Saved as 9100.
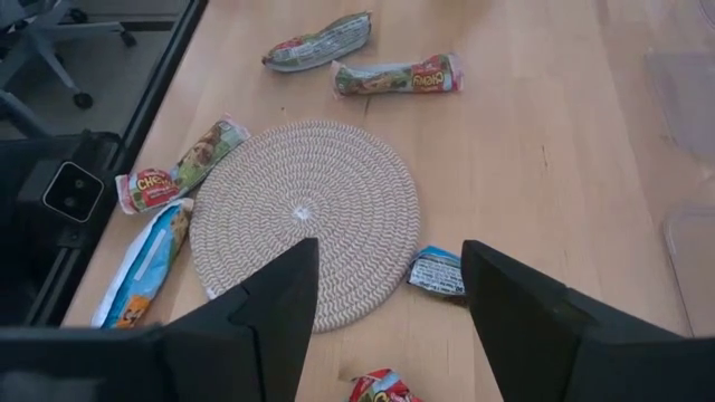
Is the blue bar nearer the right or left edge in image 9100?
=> Left
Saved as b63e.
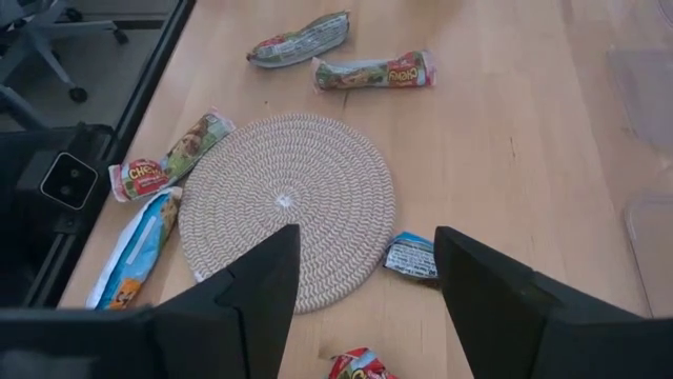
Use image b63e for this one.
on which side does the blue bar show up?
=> Left
